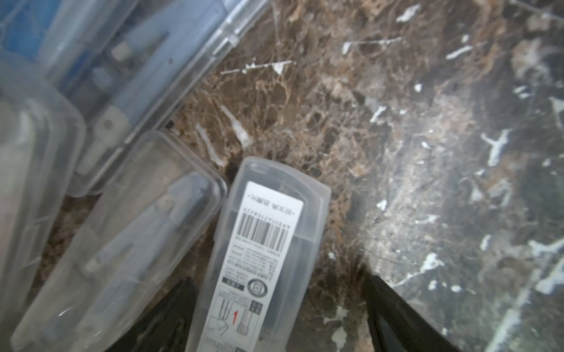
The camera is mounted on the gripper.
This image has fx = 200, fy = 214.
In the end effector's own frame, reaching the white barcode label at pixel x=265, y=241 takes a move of 0 inches to the left, 1 inch up and 0 inches back.
